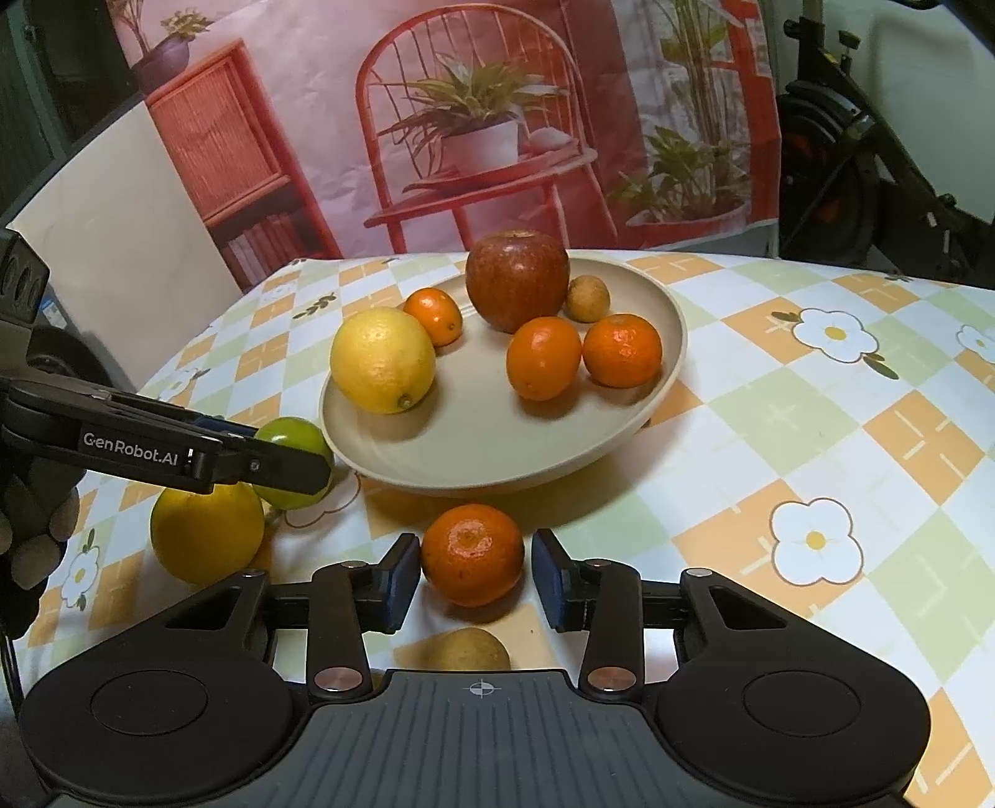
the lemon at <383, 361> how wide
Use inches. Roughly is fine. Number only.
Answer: 2
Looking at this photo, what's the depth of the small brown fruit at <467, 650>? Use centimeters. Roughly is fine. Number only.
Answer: 13
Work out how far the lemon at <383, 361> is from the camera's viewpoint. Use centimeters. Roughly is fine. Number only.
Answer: 22
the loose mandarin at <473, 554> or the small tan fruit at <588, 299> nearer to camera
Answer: loose mandarin
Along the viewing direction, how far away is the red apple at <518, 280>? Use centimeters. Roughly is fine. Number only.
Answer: 24
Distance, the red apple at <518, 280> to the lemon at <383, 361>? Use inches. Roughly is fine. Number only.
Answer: 3
